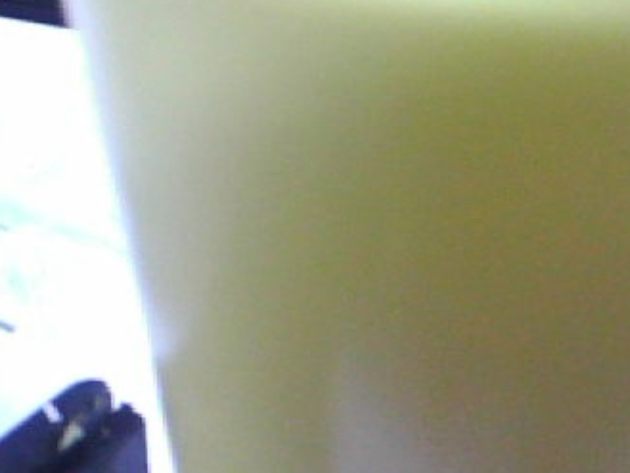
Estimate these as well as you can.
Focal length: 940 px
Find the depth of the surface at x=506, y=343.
Approximately 10 centimeters.

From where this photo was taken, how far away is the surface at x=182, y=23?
Approximately 13 centimeters.

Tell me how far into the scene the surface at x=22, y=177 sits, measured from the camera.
Approximately 28 centimeters.

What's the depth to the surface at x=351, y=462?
Approximately 11 centimeters.

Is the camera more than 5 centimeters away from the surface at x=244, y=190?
Yes.

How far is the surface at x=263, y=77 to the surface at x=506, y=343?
Approximately 4 centimeters.

